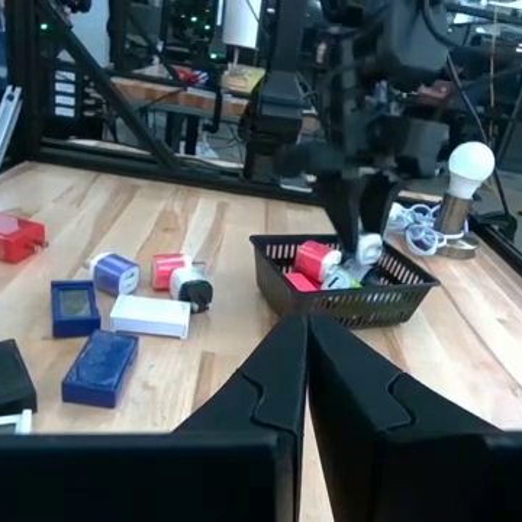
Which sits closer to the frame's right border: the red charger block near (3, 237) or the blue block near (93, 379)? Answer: the blue block
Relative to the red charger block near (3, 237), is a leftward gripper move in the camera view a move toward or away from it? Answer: toward
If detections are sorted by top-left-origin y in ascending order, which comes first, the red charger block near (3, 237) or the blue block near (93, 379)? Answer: the red charger block
